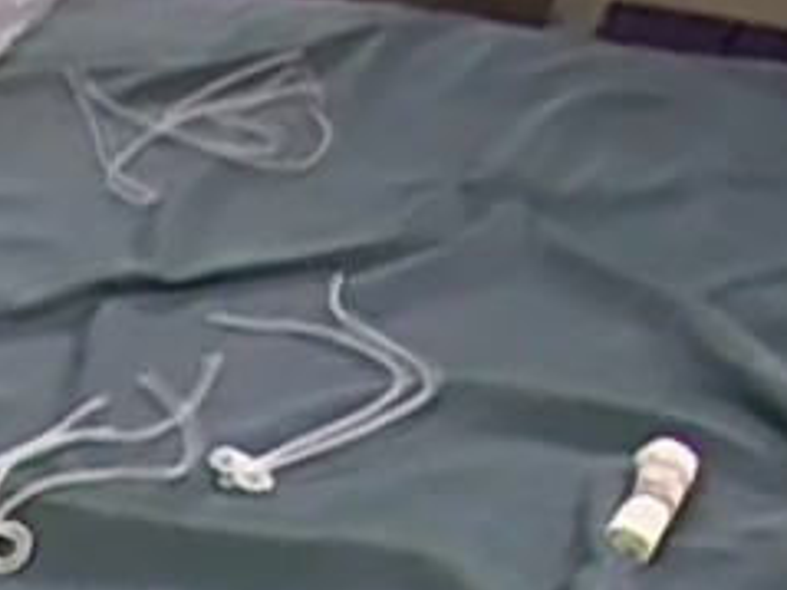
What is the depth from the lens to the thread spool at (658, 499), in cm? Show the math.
Edge pixels: (679, 439), (625, 556)
True span across the view ≈ 4.2 cm
Apparent span = sqrt((679 - 625)^2 + (556 - 439)^2) = 129 px
Focal length ≈ 2030 px
Depth = focal length * true span / apparent span = 2030 * 4.2 / 129 = 66.1 cm
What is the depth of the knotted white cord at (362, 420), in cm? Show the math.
Edge pixels: (213, 482), (434, 364)
True span across the view ≈ 9.3 cm
Apparent span = sqrt((434 - 213)^2 + (482 - 364)^2) = 251 px
Depth = focal length * true span / apparent span = 2030 * 9.3 / 251 = 75.2 cm
